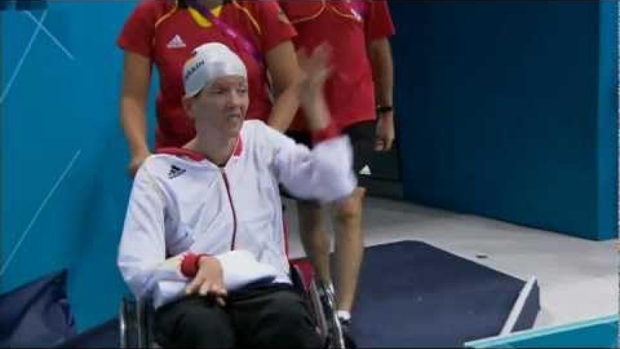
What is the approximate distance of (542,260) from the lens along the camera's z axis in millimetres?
9102

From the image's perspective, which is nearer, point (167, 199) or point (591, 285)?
point (167, 199)

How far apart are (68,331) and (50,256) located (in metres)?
0.41

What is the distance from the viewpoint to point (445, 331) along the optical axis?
21.5 ft

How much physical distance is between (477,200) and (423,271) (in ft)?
9.73

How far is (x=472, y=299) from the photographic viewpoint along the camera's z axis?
7395 mm

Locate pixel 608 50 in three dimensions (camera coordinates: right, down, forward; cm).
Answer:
(137, -57, 946)

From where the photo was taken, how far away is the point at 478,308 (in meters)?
7.14

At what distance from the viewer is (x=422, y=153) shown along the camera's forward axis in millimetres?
11914

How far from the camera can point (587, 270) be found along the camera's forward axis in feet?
28.7

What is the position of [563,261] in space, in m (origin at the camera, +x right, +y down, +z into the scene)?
(1.12, 0.38, 9.05)

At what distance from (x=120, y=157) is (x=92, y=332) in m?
0.77

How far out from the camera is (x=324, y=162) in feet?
16.3

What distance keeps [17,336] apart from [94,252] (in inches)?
27.6

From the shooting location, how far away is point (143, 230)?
191 inches

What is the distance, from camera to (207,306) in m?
4.65

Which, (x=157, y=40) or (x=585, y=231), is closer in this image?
(x=157, y=40)

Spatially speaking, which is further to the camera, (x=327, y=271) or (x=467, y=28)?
(x=467, y=28)

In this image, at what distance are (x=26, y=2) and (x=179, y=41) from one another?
0.82 metres

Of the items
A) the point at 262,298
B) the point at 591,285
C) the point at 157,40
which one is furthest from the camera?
the point at 591,285

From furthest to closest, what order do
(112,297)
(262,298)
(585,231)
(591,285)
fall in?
(585,231)
(591,285)
(112,297)
(262,298)

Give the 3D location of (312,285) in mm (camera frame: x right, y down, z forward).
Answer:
(6, 267, 4961)

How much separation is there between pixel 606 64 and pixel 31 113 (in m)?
3.79
